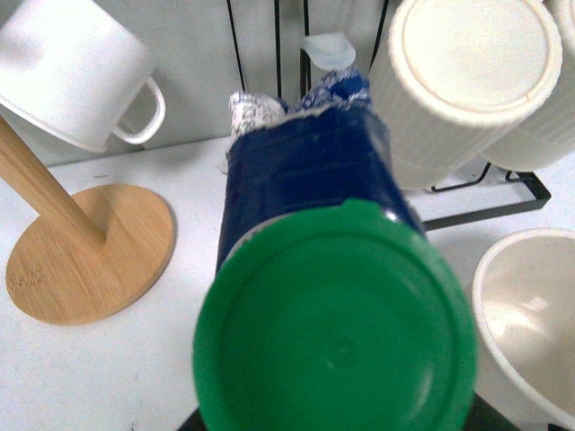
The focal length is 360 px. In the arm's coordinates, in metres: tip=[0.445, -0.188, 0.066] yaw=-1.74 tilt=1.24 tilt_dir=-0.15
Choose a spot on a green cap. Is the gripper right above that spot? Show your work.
Green cap: at (336, 322)
Going straight down, the gripper lands at: (310, 417)
Offset right in the image ≈ 0.000 m
Offset up in the image ≈ -0.025 m (as if seen from straight overhead; perspective puts the point's pixel above the landing spot)
Image right, in the arm's axes = (cos(yaw), sin(yaw)) = (cos(-1.74), sin(-1.74)) = (-0.168, -0.986)
Image up, in the arm's axes = (-sin(yaw), cos(yaw)) = (0.986, -0.168)
Move = offset right × image right + offset up × image up = 0.000 × (-0.168, -0.986) + (-0.025) × (0.986, -0.168) = (-0.025, 0.004) m
Target = tip + move = (0.445, -0.188) + (-0.025, 0.004) = (0.420, -0.184) m
Length of the move = √((-0.025)² + 0.004²) = 0.025 m
Lined up (within 0.02 m)? 0.025 ≥ 0.02, so no
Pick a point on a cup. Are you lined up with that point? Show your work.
Cup: at (75, 69)
Going straight down, the gripper lands at: (310, 417)
Offset right in the image ≈ -0.115 m
Offset up in the image ≈ 0.120 m
Image right, in the arm's axes = (cos(yaw), sin(yaw)) = (cos(-1.74), sin(-1.74)) = (-0.168, -0.986)
Image up, in the arm's axes = (-sin(yaw), cos(yaw)) = (0.986, -0.168)
Move = offset right × image right + offset up × image up = -0.115 × (-0.168, -0.986) + 0.120 × (0.986, -0.168) = (0.138, 0.093) m
Target = tip + move = (0.445, -0.188) + (0.138, 0.093) = (0.583, -0.095) m
Length of the move = √(0.138² + 0.093²) = 0.166 m
Lined up (within 0.02 m)? 0.166 ≥ 0.02, so no
